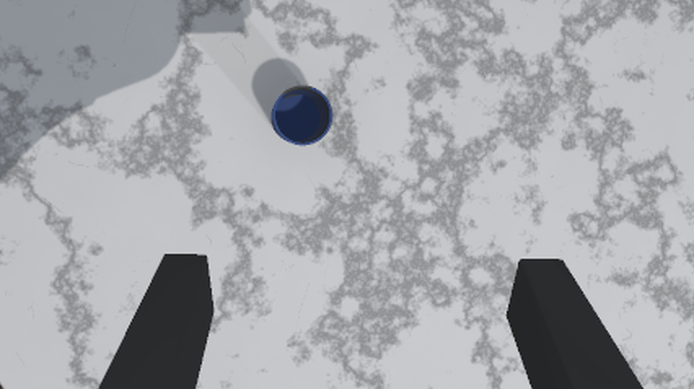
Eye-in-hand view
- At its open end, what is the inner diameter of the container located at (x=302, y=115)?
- 3.0cm
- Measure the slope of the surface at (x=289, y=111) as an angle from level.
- 0 deg
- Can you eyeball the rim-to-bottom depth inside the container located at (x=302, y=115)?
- 4.9cm
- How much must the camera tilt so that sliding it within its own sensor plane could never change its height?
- 11 deg
